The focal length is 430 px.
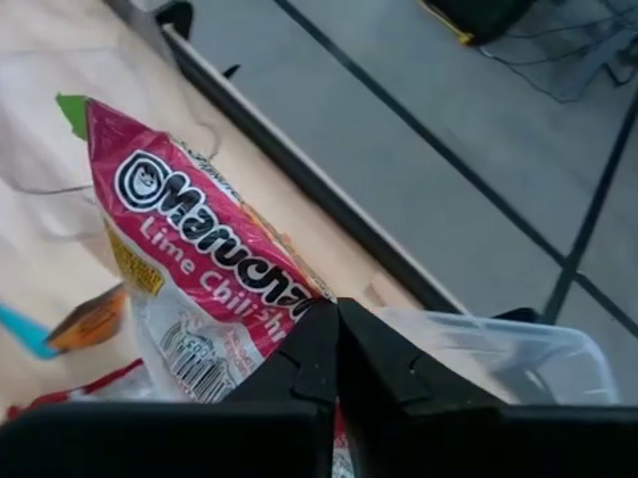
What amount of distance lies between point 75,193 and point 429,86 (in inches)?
86.80

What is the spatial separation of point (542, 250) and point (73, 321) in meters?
2.18

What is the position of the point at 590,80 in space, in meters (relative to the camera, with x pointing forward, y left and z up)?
(2.996, -1.820, 1.066)

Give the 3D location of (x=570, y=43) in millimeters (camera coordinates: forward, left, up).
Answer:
(2961, -1670, 1304)

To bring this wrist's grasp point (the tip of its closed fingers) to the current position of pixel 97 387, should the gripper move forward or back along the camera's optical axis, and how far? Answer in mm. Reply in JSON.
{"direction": "forward", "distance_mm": 223}

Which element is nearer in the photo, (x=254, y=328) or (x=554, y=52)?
(x=254, y=328)

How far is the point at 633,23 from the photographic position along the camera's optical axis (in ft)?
8.21

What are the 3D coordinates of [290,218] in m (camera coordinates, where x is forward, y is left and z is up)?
(0.504, 0.034, 0.024)

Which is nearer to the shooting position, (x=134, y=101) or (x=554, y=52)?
(x=134, y=101)

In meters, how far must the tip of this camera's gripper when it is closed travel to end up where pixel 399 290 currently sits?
0.43

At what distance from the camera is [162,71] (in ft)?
1.68

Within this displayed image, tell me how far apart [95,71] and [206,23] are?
1.60 metres

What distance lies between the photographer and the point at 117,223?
0.12 m

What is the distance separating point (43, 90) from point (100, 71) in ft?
0.22

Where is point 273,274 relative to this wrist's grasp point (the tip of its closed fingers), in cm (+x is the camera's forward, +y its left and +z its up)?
(-0.1, 1.6, 1.0)

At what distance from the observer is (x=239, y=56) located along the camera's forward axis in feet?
6.10

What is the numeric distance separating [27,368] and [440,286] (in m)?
0.44

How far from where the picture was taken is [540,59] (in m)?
2.88

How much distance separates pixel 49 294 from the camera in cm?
36.4

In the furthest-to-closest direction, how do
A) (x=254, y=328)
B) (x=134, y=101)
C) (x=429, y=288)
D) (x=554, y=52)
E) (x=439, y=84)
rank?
(x=554, y=52) → (x=439, y=84) → (x=429, y=288) → (x=134, y=101) → (x=254, y=328)

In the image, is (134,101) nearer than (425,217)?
Yes

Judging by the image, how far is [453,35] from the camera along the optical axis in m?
2.64

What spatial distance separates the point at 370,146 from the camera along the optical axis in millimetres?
1930

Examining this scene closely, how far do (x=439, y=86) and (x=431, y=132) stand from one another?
363 mm

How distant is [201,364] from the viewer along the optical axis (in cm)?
11.3

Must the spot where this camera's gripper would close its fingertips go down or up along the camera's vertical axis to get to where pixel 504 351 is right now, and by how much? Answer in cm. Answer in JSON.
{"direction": "down", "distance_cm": 8.3}

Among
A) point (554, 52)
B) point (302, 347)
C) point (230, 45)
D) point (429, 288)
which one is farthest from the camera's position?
point (554, 52)
